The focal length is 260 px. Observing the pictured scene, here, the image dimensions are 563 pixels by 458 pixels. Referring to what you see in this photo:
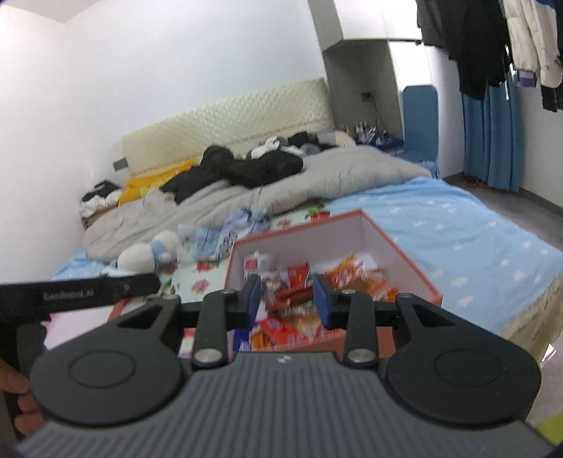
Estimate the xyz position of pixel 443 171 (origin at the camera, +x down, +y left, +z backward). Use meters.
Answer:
(-0.414, -1.452, -2.067)

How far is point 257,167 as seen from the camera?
3.744 feet

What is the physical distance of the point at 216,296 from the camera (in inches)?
3.48

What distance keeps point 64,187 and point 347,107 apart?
8.318 feet

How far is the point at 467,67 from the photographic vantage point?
0.923 m

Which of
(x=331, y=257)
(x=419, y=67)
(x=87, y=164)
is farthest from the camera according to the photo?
(x=87, y=164)

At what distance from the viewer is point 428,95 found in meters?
1.427

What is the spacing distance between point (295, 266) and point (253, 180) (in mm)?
535

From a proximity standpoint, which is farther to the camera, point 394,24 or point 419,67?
point 419,67

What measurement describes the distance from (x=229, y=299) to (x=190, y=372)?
4.1 centimetres

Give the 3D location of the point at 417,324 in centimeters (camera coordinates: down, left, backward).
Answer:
(3.2, -3.9, -6.5)

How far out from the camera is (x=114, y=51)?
5.403 ft

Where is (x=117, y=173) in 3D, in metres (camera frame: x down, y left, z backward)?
(-0.401, 1.595, -2.072)

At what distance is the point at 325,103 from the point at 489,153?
1549 millimetres

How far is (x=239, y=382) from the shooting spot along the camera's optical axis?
47 millimetres

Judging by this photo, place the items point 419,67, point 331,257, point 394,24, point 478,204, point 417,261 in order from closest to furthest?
point 417,261 → point 331,257 → point 478,204 → point 394,24 → point 419,67

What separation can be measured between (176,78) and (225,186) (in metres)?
1.447

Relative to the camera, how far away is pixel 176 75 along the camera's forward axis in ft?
6.103

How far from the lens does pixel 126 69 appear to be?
1.743m

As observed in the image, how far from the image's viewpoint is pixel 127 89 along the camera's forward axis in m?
1.811

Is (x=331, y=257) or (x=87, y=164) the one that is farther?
(x=87, y=164)

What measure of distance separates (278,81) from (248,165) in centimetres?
121.3
